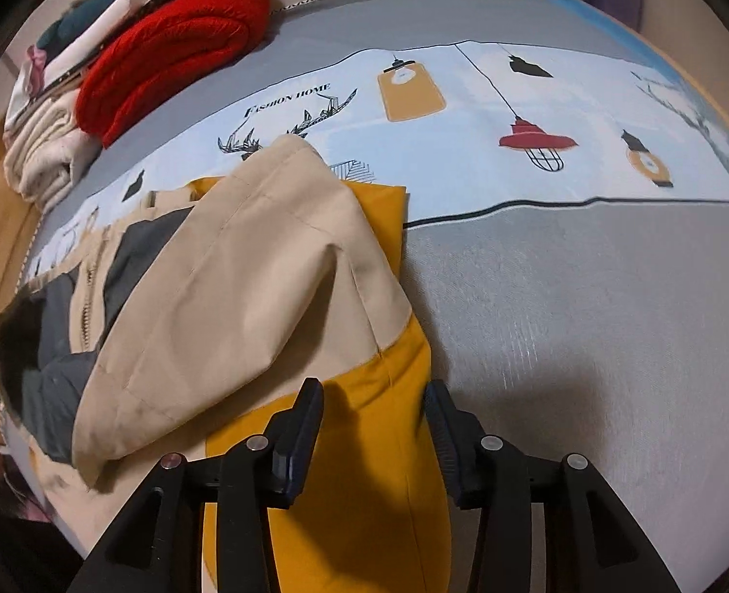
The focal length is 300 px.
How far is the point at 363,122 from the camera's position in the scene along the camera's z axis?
0.877 ft

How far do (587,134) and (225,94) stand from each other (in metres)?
0.564

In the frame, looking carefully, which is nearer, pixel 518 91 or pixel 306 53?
pixel 518 91

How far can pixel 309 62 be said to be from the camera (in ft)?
1.227

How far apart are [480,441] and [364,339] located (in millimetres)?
75

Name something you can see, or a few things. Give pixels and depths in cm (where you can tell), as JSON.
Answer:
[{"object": "printed deer", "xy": [299, 129]}, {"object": "bed", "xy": [589, 317], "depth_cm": 15.5}, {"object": "jacket", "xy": [254, 288], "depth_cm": 13.9}]

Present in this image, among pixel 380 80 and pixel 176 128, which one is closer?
pixel 380 80

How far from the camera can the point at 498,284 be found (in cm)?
17.8

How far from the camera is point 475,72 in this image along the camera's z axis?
0.271 metres

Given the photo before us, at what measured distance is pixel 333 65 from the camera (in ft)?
1.137

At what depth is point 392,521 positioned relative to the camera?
0.105m

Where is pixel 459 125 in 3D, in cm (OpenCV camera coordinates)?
(8.7, -16.1, 23.8)

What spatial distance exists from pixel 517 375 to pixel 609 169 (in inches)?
8.49

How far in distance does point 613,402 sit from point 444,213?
0.580 feet

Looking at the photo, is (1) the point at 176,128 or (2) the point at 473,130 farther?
(1) the point at 176,128

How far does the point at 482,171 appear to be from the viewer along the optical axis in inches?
8.36

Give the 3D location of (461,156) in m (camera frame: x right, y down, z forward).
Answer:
(0.081, -0.118, 0.222)

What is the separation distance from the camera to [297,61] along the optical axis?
1.289 feet
